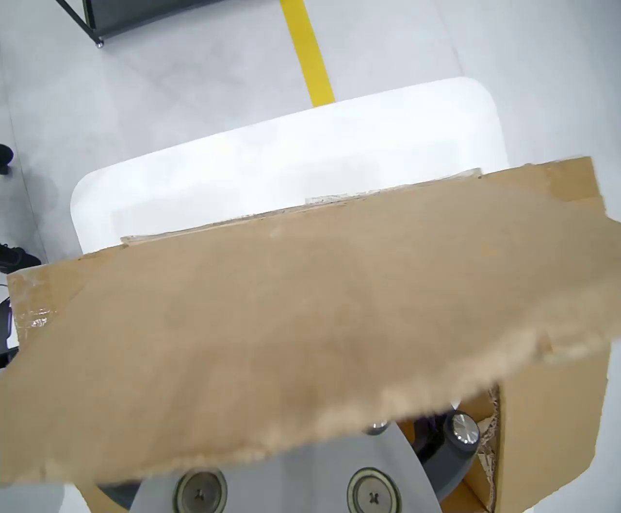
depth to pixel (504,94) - 97.2 centimetres
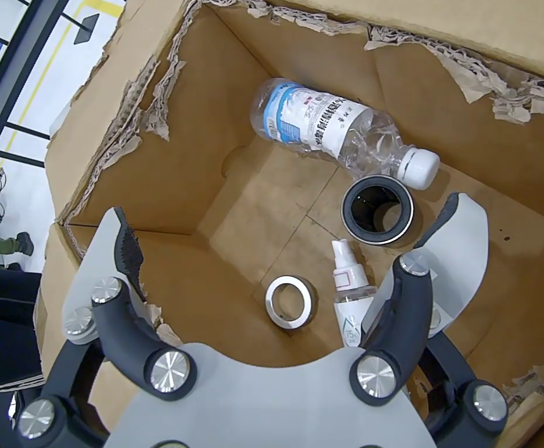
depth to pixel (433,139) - 20.3 centimetres
